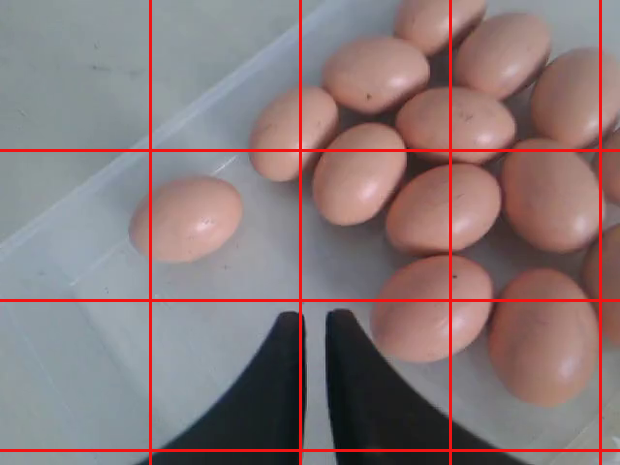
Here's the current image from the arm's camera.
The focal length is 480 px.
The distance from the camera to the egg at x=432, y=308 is 20 cm.
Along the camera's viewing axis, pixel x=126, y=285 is 27 cm out.
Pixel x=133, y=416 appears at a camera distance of 25 cm.
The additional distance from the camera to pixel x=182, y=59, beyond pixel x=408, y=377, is 7 cm.
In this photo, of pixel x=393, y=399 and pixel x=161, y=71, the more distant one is pixel x=161, y=71.
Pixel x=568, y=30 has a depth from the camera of 30 cm.
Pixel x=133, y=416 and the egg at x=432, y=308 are 16 cm apart.
